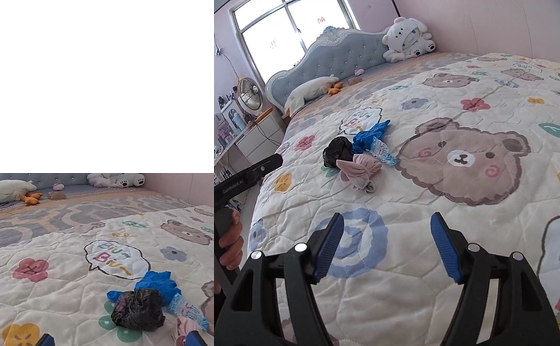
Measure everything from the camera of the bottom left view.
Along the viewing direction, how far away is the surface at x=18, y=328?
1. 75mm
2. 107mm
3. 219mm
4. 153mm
3
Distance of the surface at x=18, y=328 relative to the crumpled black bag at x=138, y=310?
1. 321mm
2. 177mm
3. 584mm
2
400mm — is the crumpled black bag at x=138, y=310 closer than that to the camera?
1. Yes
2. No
1
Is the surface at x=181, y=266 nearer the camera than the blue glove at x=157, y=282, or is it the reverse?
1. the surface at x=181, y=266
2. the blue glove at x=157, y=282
2
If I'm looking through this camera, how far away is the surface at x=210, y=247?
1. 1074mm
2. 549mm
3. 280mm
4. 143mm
2
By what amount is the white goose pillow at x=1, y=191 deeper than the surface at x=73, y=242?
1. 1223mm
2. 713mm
2
